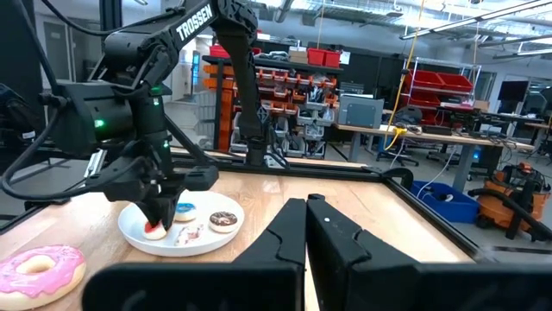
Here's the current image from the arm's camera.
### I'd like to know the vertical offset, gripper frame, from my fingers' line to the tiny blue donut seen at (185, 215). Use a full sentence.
The gripper's vertical error to the tiny blue donut seen at (185, 215), expressed in its own frame, is 198 millimetres down.

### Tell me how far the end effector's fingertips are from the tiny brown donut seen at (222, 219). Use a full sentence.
The distance from the fingertips to the tiny brown donut seen at (222, 219) is 378 millimetres.

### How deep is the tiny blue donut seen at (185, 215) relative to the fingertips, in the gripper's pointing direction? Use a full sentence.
Along the gripper's pointing direction, the tiny blue donut seen at (185, 215) lies ahead of the fingertips by 304 millimetres.

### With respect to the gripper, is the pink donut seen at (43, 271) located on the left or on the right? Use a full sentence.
For alignment with the pink donut seen at (43, 271), the direction of travel is left.

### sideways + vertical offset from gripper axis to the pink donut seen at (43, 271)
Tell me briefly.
Move 265 millimetres left and 166 millimetres down.

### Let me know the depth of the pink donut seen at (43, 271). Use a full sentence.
The photo places the pink donut seen at (43, 271) at a depth of 300 millimetres.

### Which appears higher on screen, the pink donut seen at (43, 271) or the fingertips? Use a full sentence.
The fingertips are higher in the 2D image.

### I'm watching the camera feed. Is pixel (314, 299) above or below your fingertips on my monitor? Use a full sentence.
Pixel (314, 299) appears below the fingertips in the image.

